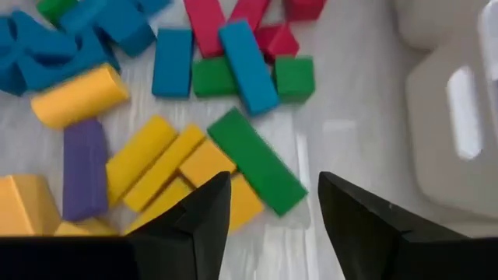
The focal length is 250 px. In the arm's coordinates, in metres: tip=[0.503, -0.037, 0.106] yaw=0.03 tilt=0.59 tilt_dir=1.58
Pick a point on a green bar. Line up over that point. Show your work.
Green bar: at (257, 168)
Going straight down, the gripper lands at: (261, 189)
Gap right in the image ≈ -0.003 m
Gap up in the image ≈ 0.016 m
Image right, in the arm's axes = (cos(yaw), sin(yaw)) = (cos(0.03), sin(0.03)) = (1.000, 0.030)
Image up, in the arm's axes = (-sin(yaw), cos(yaw)) = (-0.030, 1.000)
Move = gap right * image right + gap up * image up = -0.003 * (1.000, 0.030) + 0.016 * (-0.030, 1.000) = (-0.003, 0.016) m
Goal = tip + move = (0.503, -0.037) + (-0.003, 0.016) = (0.500, -0.021) m
Length of the move = sqrt((-0.003)^2 + 0.016^2) = 0.016 m
Lined up to begin with (within 0.02 m)? 0.016 < 0.02, so yes
